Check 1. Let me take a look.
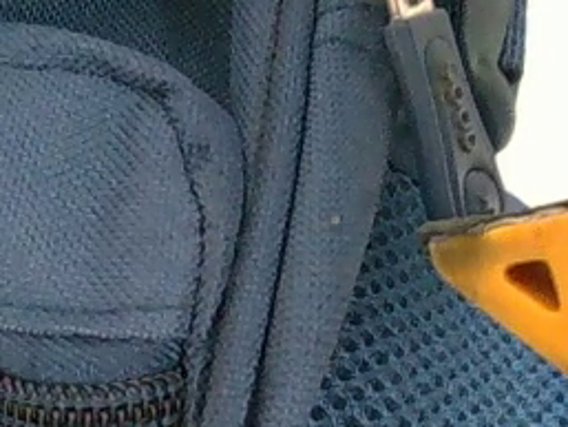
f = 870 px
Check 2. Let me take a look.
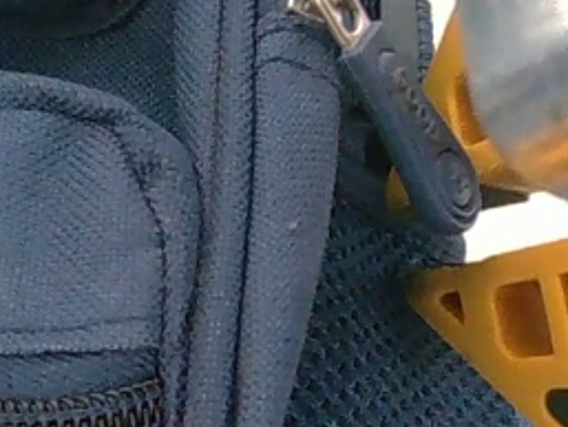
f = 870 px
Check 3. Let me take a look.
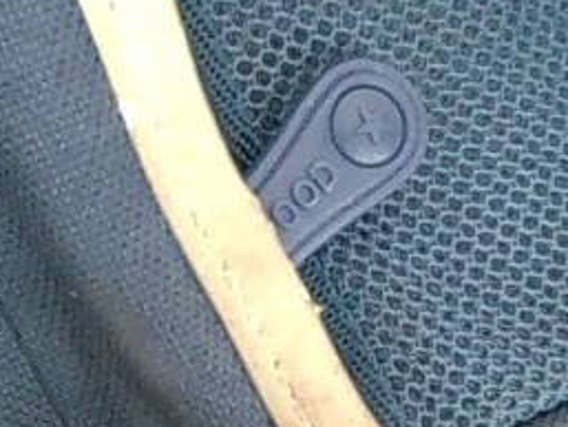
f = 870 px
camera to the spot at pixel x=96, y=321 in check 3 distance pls ~8.1cm
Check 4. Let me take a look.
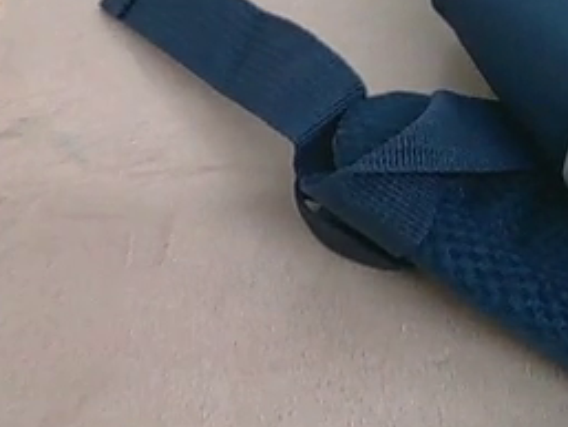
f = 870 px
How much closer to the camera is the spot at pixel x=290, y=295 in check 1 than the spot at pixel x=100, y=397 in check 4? 9.1cm
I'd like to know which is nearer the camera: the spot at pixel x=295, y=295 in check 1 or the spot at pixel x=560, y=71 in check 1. the spot at pixel x=295, y=295 in check 1
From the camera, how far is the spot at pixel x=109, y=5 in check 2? ~11.5cm
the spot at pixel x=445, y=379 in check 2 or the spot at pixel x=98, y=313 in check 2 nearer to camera the spot at pixel x=98, y=313 in check 2
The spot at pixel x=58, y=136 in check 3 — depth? ~7.9cm
